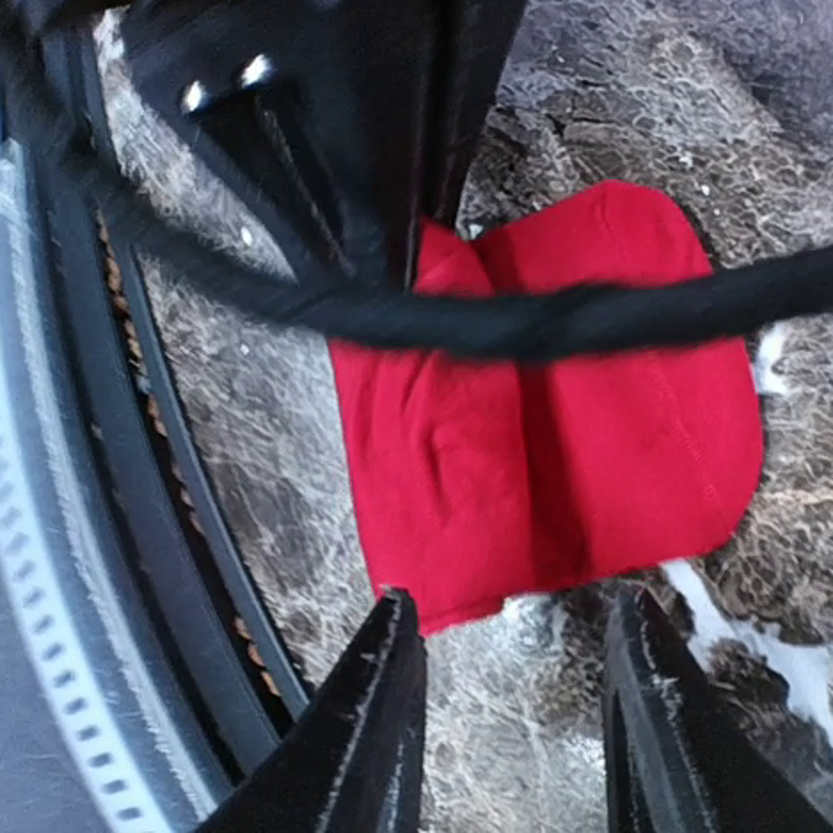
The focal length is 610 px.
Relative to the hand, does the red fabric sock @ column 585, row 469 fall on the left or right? Right, no doubt.
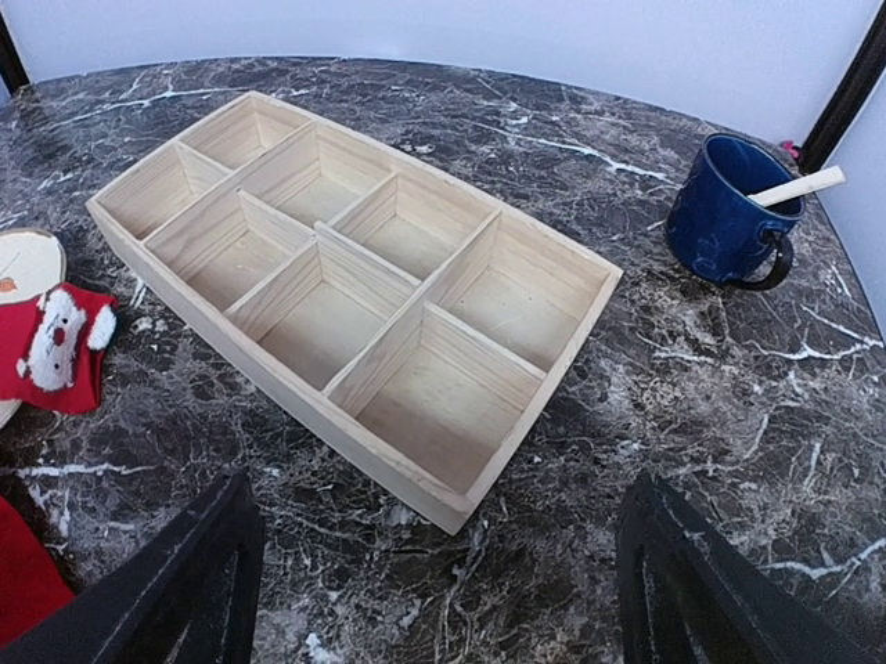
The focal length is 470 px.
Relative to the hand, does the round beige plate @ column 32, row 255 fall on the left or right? Left, no doubt.
